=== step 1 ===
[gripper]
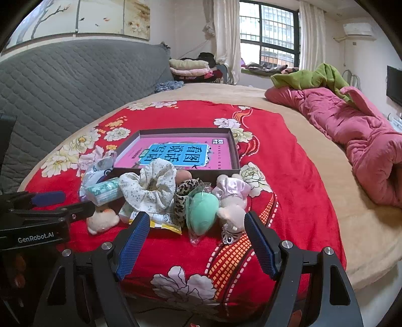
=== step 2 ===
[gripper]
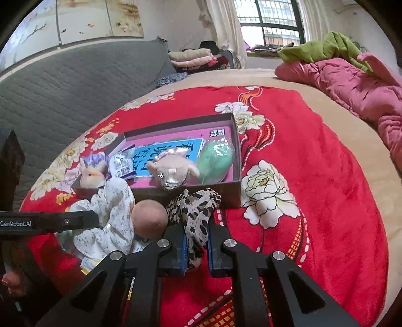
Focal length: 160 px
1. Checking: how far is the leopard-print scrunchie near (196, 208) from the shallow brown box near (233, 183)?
64 mm
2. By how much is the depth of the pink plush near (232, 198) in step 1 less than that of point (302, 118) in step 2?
79 mm
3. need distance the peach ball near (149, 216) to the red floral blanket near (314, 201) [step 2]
186 mm
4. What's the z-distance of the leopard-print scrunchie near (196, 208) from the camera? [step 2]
101 mm
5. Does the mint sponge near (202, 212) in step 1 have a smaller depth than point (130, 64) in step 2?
yes
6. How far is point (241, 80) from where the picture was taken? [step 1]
2411 mm
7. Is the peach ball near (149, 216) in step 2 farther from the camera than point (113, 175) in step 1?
no
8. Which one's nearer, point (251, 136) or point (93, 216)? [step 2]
point (93, 216)
